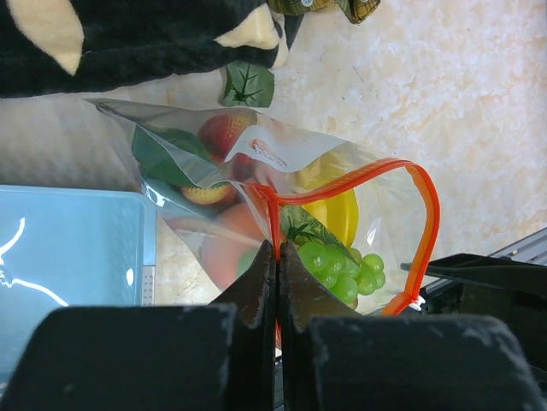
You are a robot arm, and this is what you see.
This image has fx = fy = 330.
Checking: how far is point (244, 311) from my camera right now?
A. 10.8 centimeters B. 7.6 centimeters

B

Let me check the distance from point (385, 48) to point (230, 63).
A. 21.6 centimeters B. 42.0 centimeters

A

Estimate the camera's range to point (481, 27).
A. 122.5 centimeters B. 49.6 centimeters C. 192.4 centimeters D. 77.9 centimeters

B

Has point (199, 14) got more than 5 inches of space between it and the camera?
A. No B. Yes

B

